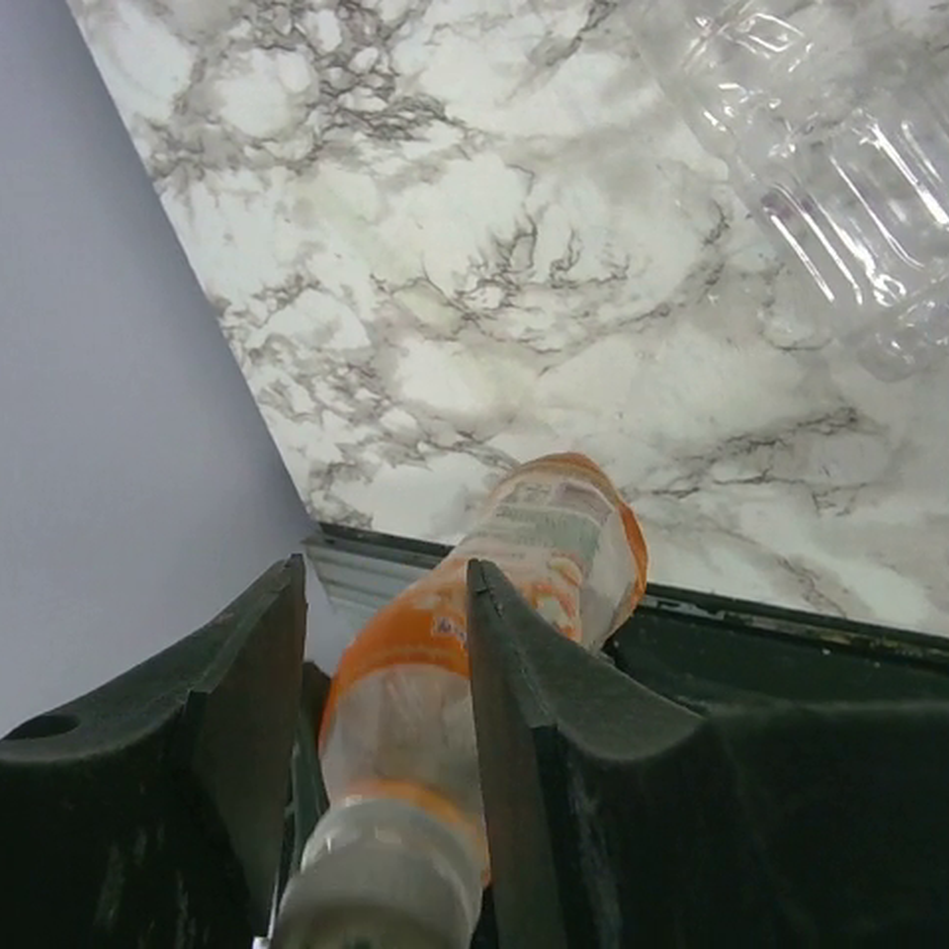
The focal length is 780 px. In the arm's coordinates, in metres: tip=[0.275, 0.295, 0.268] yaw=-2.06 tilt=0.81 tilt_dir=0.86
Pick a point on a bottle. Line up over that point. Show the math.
Bottle: at (876, 192)
Spot straight below the gripper: (892, 212)
Offset right in the picture ~ -0.007 m
Offset up in the picture ~ 0.005 m
Picture right, in the arm's axes = (cos(yaw), sin(yaw)) = (cos(-2.06), sin(-2.06)) = (-0.470, -0.883)
Picture up, in the arm's axes = (-sin(yaw), cos(yaw)) = (0.883, -0.470)
Move = offset right * picture right + offset up * picture up = -0.007 * (-0.470, -0.883) + 0.005 * (0.883, -0.470) = (0.008, 0.004) m
Goal = tip + move = (0.275, 0.295) + (0.008, 0.004) = (0.283, 0.299) m
Distance to move = sqrt(0.008**2 + 0.004**2) = 0.009 m
Lined up before moving (within 0.02 m)? 0.009 < 0.02, so yes
